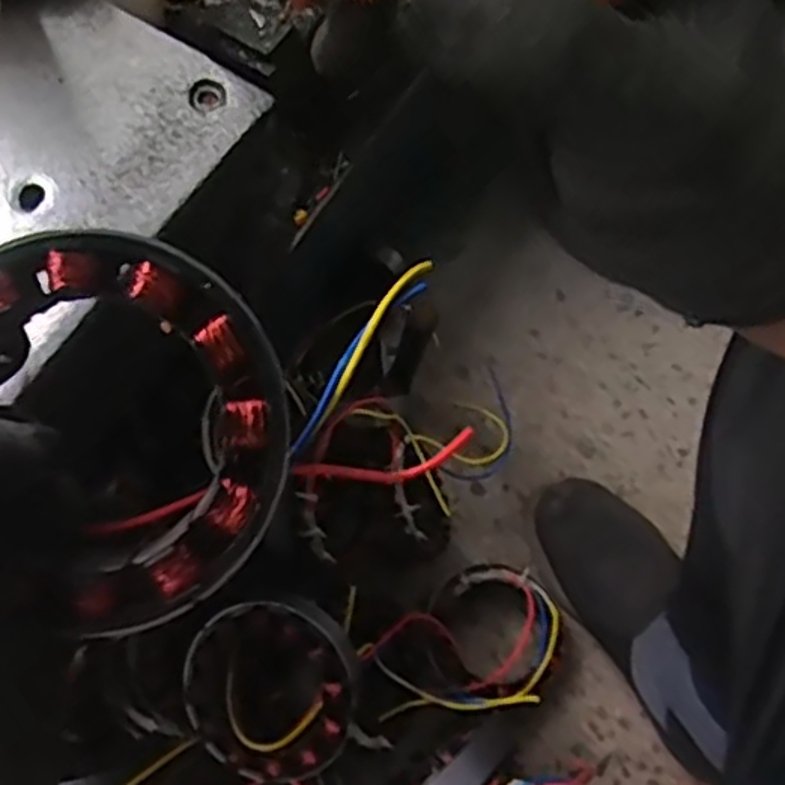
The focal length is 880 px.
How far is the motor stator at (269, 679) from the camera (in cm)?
59.8
